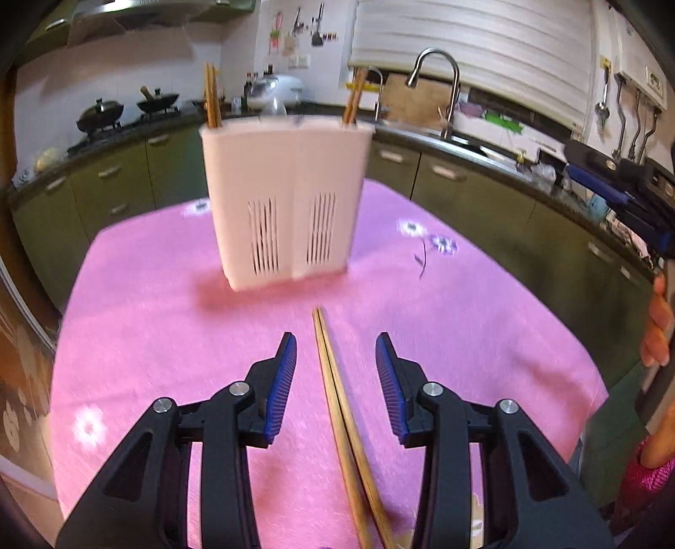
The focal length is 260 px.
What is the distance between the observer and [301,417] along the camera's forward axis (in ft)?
0.539

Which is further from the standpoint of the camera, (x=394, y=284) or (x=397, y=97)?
(x=397, y=97)

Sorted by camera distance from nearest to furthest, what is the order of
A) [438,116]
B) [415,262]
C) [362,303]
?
[362,303] < [415,262] < [438,116]

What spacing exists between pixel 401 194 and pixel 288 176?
0.745 m

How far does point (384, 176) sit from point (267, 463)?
0.892 metres

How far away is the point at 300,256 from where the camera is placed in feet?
0.836

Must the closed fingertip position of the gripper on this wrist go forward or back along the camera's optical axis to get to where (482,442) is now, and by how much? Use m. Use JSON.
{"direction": "back", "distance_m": 0.074}

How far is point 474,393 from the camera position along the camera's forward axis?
186mm

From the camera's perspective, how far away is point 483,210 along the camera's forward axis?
0.714 metres

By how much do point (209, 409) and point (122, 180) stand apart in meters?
1.502

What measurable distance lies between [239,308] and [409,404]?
20.2 centimetres

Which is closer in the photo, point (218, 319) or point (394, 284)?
point (218, 319)

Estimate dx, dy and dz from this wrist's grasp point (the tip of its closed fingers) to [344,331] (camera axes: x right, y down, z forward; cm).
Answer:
(0.9, 1.4, 9.9)

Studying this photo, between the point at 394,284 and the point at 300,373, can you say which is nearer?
the point at 300,373

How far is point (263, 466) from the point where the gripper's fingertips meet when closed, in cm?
10.0

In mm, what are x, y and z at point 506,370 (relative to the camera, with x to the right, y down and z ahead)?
(169, 92, 203)

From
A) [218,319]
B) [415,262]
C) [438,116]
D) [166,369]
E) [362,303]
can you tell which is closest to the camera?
[166,369]

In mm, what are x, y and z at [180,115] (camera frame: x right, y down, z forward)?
(-987, -1035, 1204)

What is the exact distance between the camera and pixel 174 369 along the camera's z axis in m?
0.175

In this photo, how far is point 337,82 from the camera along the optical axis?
1.235 metres

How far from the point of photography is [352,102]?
0.689ft

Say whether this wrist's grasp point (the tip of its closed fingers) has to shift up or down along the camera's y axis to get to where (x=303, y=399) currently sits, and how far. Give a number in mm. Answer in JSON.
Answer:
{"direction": "down", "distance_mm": 55}

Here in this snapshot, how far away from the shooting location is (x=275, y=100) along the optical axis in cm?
109.6

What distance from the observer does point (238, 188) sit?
0.184m

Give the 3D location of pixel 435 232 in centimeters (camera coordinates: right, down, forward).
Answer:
(16.1, -7.2, 39.4)

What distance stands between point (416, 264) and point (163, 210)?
1.372 ft

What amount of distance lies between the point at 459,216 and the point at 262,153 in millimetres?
766
